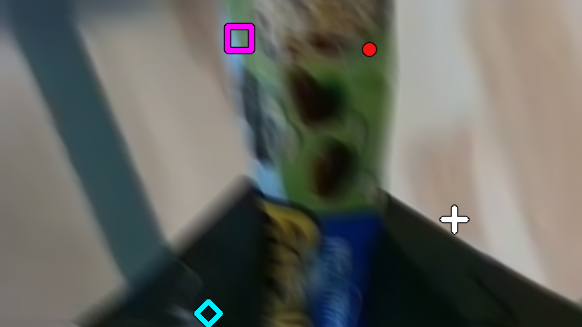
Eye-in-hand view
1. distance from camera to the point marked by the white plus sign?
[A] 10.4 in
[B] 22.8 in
A
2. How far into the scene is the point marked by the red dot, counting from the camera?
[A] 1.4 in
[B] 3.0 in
B
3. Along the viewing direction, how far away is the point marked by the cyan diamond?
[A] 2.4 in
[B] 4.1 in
A
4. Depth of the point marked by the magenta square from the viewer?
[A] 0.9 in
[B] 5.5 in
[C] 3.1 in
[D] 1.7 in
C
